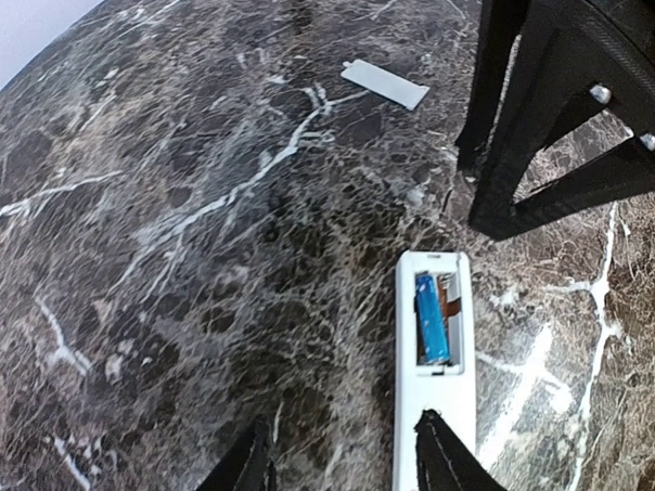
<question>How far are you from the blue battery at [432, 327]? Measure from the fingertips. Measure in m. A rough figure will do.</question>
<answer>The gap from the gripper tips to the blue battery at [432, 327] is around 0.08 metres.</answer>
